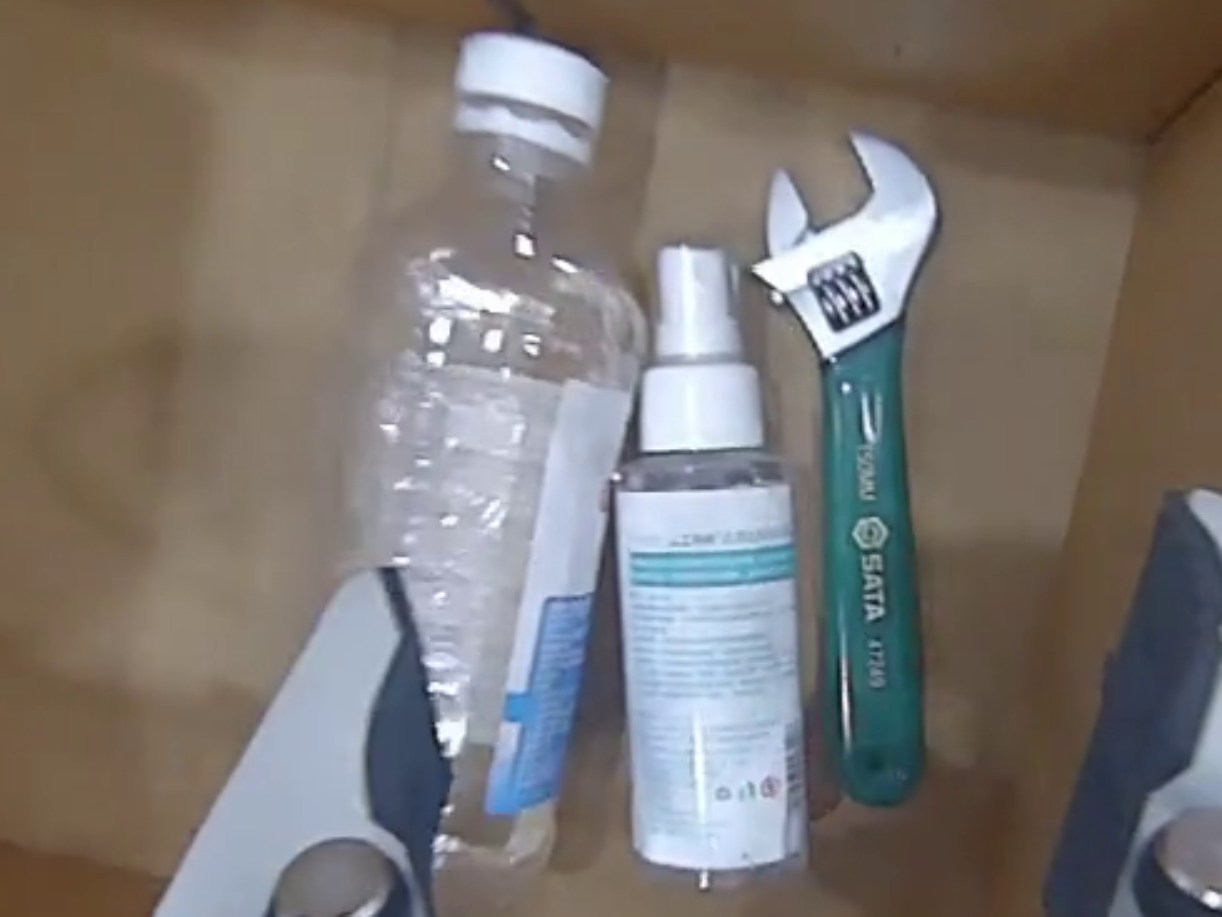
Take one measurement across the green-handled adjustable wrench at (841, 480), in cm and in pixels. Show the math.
True span ≈ 12.8 cm
Endpoints: (836, 760), (846, 215)
Apparent span = √((846 - 836)² + (760 - 215)²) = 545 px
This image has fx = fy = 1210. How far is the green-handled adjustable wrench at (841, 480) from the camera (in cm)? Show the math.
Distance = focal length · true span / apparent span = 1210 · 12.8 / 545 = 28.4 cm
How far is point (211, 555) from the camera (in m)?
0.303
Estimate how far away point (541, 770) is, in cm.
26.7
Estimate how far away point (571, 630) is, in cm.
26.2
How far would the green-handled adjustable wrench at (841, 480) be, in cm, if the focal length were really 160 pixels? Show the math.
Distance = focal length · true span / apparent span = 160 · 12.8 / 545 = 3.8 cm
